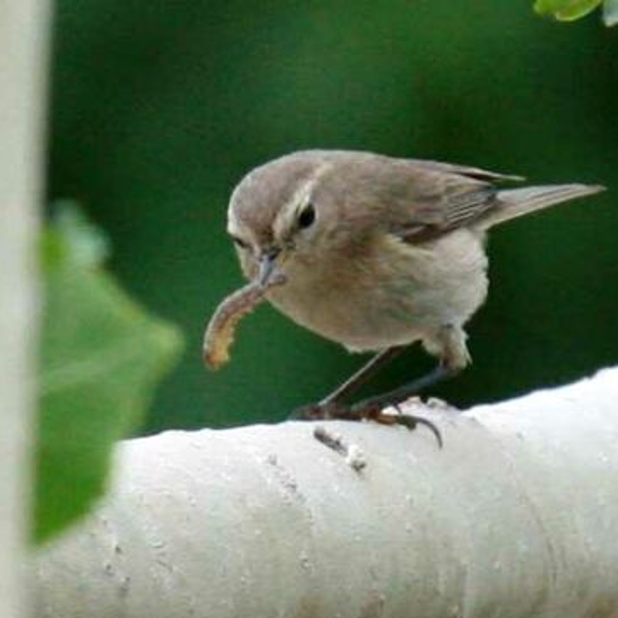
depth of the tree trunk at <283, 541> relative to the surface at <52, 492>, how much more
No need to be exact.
about 35 cm
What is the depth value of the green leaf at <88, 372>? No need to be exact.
about 75 cm
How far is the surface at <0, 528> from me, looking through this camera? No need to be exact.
about 67 cm
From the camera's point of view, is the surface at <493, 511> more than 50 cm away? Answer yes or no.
yes
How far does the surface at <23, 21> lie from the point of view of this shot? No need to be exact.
about 67 cm
